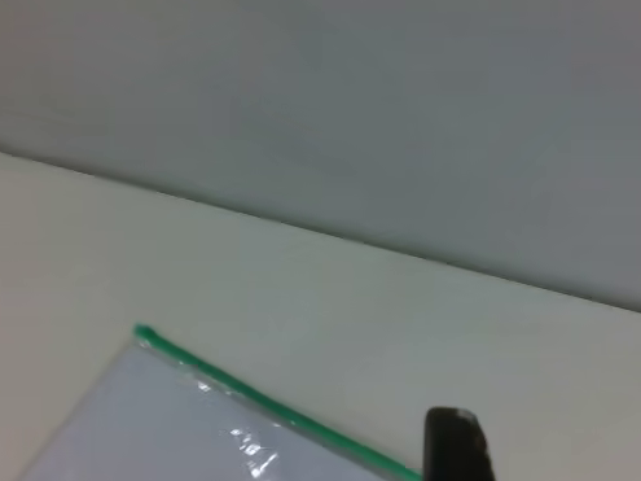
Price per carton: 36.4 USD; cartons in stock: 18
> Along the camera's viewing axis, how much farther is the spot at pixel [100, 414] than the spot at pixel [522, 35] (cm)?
19.2 centimeters
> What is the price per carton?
The price per carton is 36.4 USD.
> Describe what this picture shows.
A clear plastic bag with a green edge lies on a pale surface in front of a grey upright panel, with a dark rounded tip poking in at the bottom.
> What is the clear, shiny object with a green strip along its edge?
It looks like a clear plastic bag with a green zip seal.
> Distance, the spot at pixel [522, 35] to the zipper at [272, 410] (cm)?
37.6 centimeters
